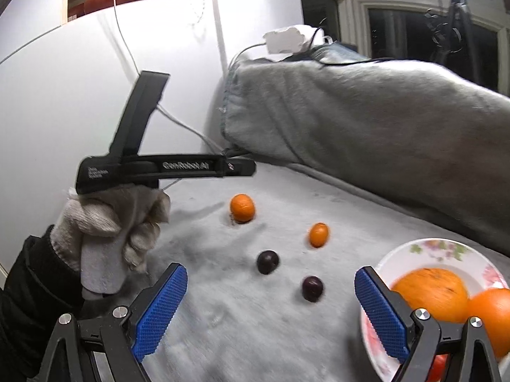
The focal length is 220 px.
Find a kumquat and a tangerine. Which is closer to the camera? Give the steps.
Kumquat: pixel (319, 234), depth ≈ 24.5 cm
Tangerine: pixel (243, 208), depth ≈ 28.9 cm
Depths: 24.5 < 28.9
Answer: kumquat
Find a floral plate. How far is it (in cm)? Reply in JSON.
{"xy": [446, 247], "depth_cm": 17.9}
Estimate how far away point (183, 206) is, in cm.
34.7
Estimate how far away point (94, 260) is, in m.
0.15
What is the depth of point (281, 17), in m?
0.44
